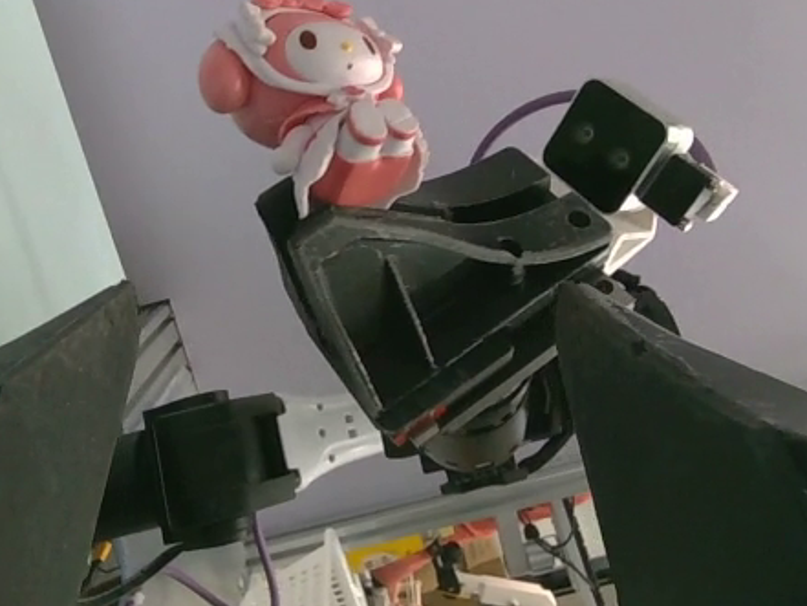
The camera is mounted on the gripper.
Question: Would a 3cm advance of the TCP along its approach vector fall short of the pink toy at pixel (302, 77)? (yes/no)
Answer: yes

